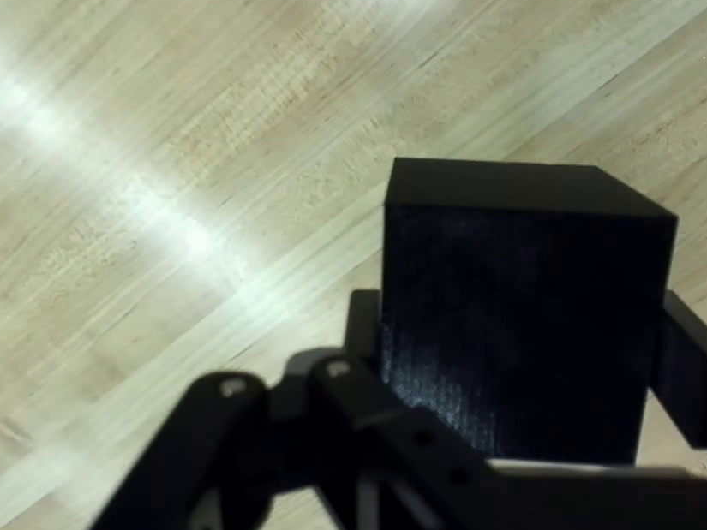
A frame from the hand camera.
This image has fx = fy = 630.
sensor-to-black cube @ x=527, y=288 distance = 5.6 inches
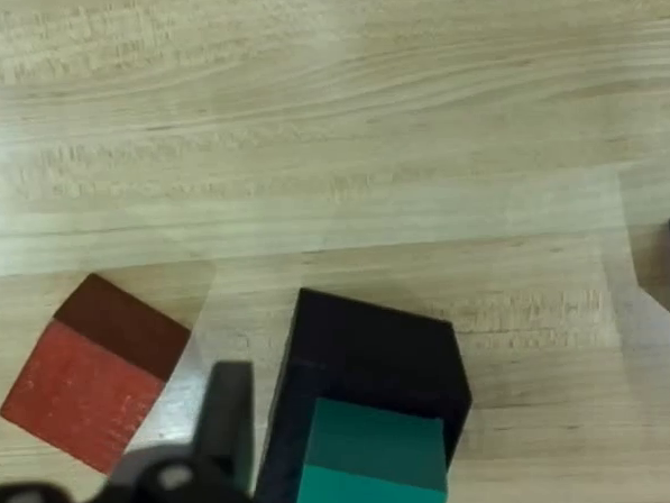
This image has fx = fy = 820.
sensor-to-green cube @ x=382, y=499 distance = 9.6 inches
